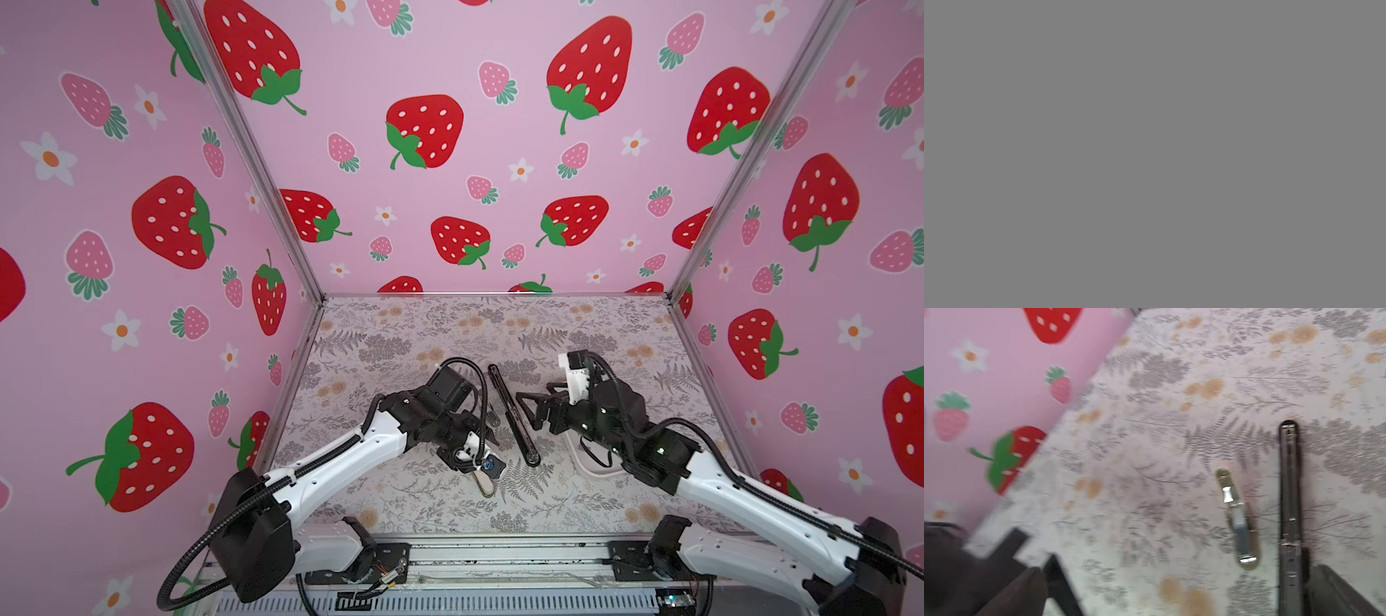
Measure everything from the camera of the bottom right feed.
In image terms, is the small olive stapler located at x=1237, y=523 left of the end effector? no
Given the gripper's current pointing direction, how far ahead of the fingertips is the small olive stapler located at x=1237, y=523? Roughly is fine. 0.18 m in the pointing direction.
